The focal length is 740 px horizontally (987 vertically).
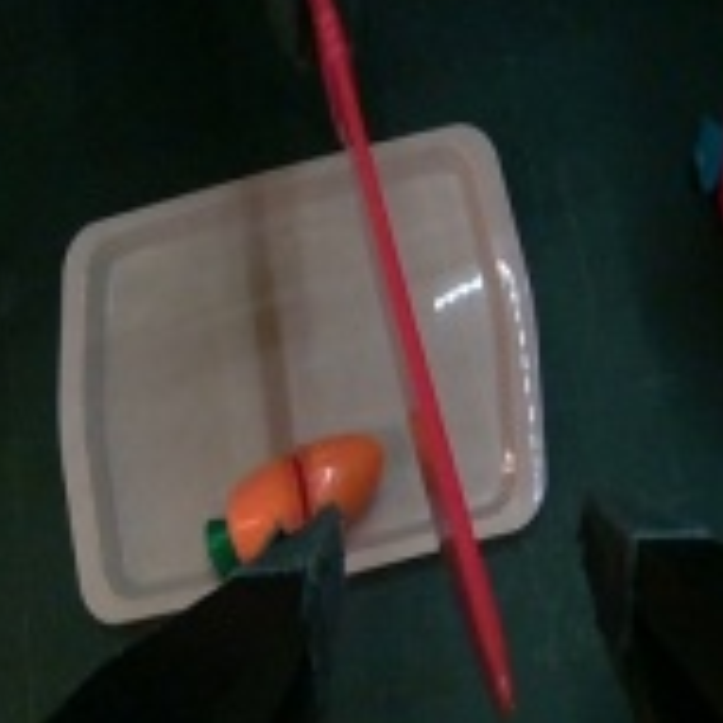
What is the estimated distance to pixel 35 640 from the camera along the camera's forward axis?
0.339 metres

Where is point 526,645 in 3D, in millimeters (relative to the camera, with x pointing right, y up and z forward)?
(70, -90, 303)

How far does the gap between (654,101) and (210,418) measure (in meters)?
0.239

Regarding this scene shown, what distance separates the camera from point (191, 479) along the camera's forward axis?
34.3 cm

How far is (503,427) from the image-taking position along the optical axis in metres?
0.323

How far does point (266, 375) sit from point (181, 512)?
0.060m

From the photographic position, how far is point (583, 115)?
0.357m

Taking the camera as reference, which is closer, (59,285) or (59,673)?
(59,673)

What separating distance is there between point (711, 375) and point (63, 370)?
298 mm

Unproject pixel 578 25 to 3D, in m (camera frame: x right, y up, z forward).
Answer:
(0.108, 0.124, 0.369)

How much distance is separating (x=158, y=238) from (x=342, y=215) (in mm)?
90

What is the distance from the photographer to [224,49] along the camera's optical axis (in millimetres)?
400

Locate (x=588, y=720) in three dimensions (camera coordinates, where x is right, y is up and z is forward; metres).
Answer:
(0.093, -0.111, 0.291)

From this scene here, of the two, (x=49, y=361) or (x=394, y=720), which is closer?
(x=394, y=720)

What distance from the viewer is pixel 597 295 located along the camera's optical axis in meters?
0.334

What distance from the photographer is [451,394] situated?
0.332 m

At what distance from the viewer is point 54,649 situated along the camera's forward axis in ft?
1.105

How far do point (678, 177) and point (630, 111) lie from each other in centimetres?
3.4

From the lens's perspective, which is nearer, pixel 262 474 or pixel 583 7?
pixel 262 474

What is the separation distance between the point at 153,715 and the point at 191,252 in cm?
30.3

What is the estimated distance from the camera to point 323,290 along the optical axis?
1.161 feet
